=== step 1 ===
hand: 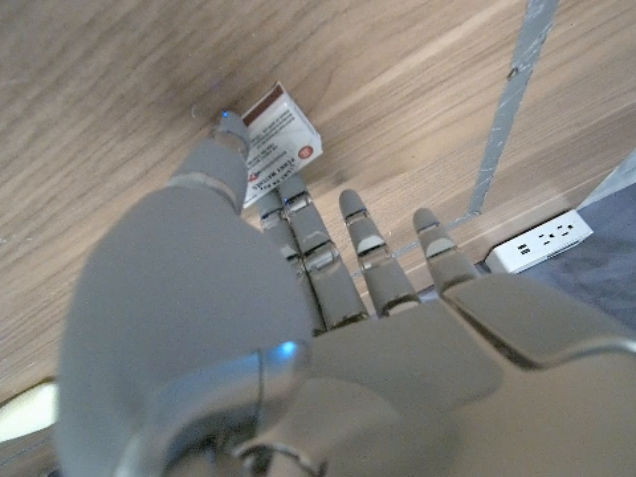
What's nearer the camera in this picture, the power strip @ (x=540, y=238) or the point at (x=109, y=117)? the point at (x=109, y=117)
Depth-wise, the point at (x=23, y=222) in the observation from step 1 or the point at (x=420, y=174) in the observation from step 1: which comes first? the point at (x=23, y=222) in the observation from step 1
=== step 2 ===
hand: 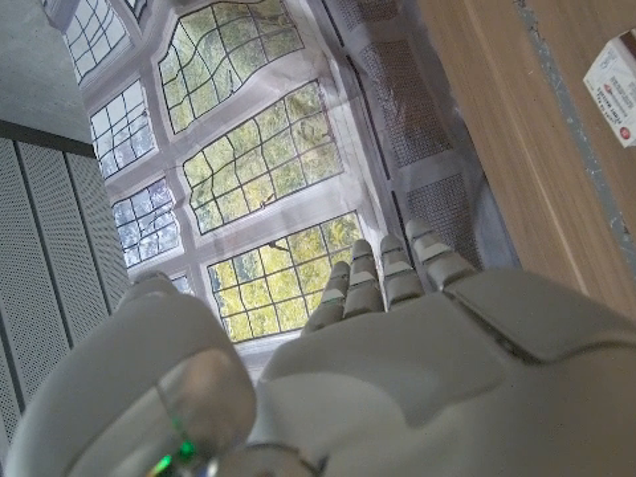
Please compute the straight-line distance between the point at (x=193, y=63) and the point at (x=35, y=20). 77.2 centimeters
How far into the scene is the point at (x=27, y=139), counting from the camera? 126.7 centimeters
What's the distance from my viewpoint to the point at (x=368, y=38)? 53.0 centimeters
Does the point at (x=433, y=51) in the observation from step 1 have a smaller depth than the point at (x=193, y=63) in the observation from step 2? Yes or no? yes
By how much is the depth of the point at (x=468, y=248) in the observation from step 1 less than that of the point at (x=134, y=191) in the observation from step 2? 25.4 centimeters
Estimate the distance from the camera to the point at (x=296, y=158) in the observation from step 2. 54.1 centimeters
